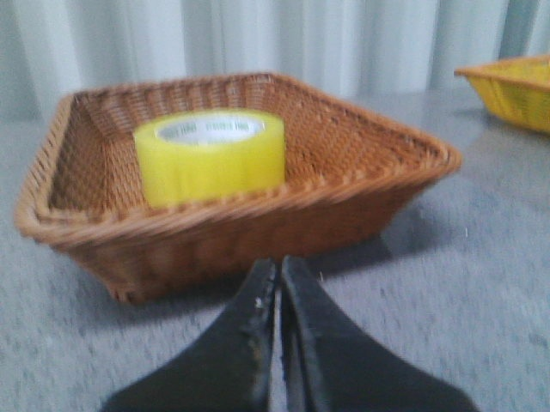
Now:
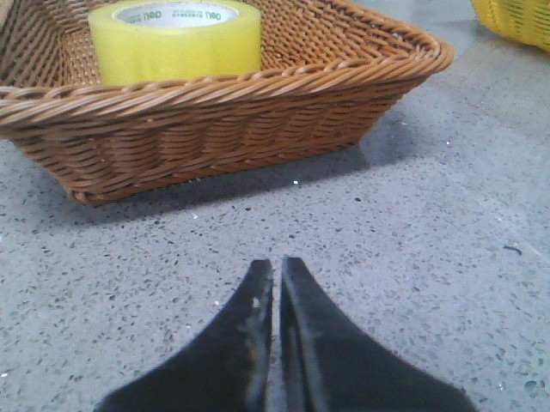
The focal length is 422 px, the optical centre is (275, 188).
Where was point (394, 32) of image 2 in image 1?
[406, 138]
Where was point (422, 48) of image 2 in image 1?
[432, 154]
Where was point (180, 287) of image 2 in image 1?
hidden
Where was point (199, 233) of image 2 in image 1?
hidden
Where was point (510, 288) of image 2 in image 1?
[539, 384]
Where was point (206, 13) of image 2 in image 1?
[236, 125]
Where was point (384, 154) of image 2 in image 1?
[405, 246]
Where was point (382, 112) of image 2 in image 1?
[400, 210]
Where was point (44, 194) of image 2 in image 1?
[89, 294]
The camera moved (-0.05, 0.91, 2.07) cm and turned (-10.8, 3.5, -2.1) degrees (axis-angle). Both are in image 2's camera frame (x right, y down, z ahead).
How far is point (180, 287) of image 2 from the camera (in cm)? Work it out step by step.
Same point in image 1: hidden, so can't triangulate
Estimated depth: about 17.2 cm
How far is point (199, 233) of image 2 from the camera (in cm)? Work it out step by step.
Same point in image 1: hidden, so can't triangulate
Estimated depth: about 19.9 cm
